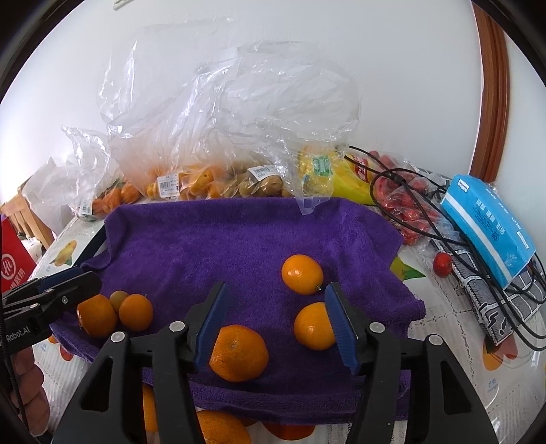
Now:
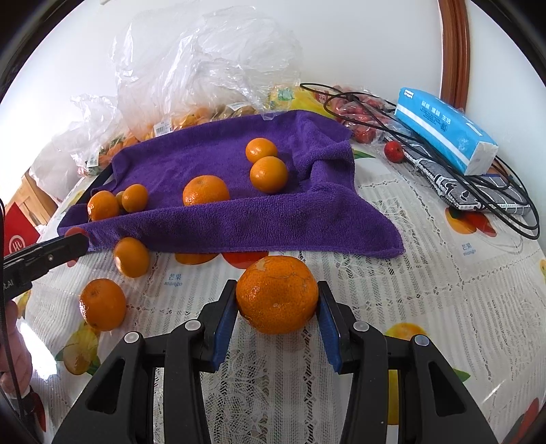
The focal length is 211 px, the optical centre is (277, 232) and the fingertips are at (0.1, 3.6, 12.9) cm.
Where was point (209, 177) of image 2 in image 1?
[239, 328]
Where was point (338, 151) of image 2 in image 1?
[411, 314]
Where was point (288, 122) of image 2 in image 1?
[328, 213]
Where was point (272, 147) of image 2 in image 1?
[317, 273]
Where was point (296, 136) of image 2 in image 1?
[342, 245]
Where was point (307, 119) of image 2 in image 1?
[357, 222]
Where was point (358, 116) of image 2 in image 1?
[407, 212]
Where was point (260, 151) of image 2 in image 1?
[300, 276]
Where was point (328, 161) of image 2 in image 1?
[396, 322]
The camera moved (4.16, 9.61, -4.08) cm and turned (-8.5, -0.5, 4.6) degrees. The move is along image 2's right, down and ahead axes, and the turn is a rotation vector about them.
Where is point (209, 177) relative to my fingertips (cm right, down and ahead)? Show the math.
Same point in image 1: (239, 328)
Lens distortion: too large to triangulate
Estimated depth ~ 16.9 cm
Right of the camera ~ -5.8 cm
Down from the camera ~ -4.7 cm
From the fingertips = (right, down, depth) - fingertips = (-5.8, -4.7, 16.9) - (0.1, 3.6, 12.9) = (-5.9, -8.3, 4.0) cm
Between the fingers? no
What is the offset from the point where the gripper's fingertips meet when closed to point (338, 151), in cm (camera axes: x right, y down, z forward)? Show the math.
Same point in image 1: (411, 314)
Lens distortion: too large to triangulate
Estimated depth ~ 15.5 cm
Right of the camera ~ 4.9 cm
Down from the camera ~ -6.5 cm
From the fingertips = (right, down, depth) - fingertips = (4.9, -6.5, 15.5) - (0.1, 3.6, 12.9) = (4.8, -10.1, 2.6) cm
Between the fingers? no
